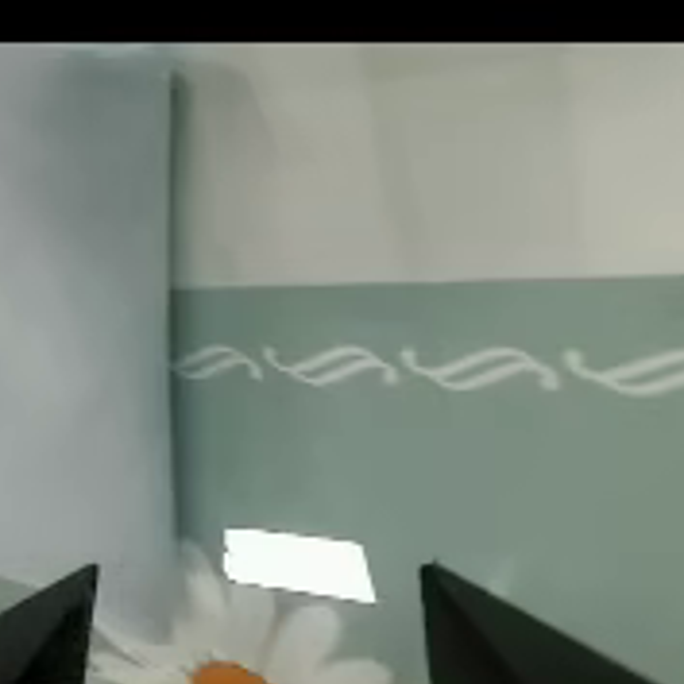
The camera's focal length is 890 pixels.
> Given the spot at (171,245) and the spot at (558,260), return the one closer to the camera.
the spot at (558,260)
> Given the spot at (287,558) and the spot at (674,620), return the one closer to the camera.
the spot at (674,620)
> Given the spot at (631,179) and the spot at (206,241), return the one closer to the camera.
the spot at (631,179)
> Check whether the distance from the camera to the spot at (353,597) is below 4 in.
no
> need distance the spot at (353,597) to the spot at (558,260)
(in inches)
4.2 in
